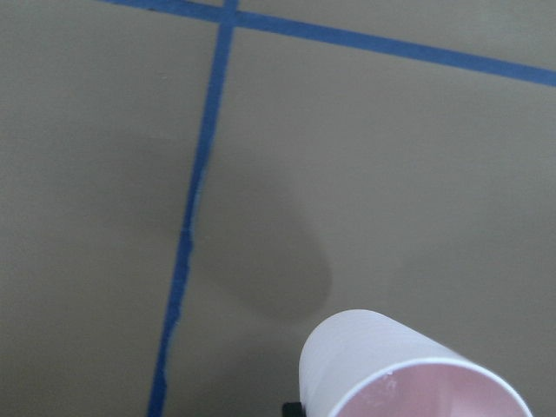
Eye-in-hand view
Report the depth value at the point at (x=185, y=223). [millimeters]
260mm
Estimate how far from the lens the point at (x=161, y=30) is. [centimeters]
25.5cm
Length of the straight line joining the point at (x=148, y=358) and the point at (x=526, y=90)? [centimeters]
30.1cm
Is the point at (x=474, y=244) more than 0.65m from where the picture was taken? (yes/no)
No
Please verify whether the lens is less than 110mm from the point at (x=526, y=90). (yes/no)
No
